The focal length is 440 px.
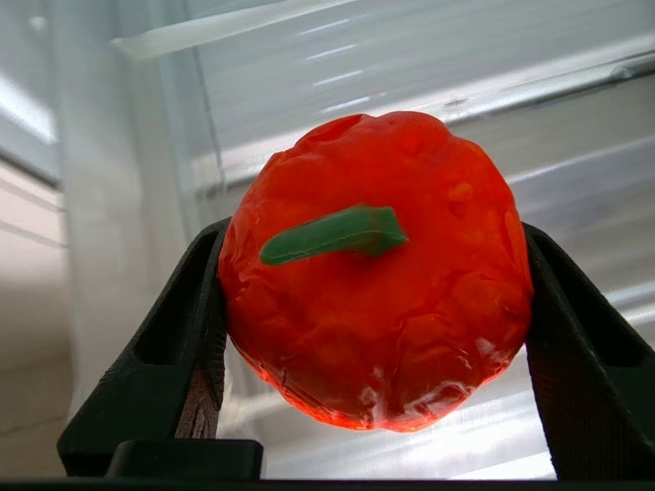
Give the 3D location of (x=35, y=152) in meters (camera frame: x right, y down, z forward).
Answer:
(-0.189, -0.060, 0.287)

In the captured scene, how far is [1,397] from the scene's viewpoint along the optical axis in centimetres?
116.3

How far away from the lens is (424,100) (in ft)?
1.105

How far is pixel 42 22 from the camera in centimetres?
25.6

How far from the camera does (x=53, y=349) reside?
89.1 centimetres

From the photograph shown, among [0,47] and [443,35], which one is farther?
[443,35]

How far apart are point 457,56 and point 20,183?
357mm

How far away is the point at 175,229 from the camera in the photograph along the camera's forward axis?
28.1cm

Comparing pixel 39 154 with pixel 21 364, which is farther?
pixel 21 364

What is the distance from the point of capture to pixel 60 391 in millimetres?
1155

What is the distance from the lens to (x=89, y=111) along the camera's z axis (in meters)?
0.261

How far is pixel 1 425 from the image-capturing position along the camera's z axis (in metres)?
1.144

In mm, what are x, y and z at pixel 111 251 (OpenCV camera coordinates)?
(-119, 3, 245)

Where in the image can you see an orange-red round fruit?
(375,272)

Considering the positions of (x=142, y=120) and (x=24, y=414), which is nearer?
(x=142, y=120)

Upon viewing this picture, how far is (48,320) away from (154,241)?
21.76 inches

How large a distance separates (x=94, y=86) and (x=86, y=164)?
0.188ft

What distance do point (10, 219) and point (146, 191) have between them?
0.196 metres
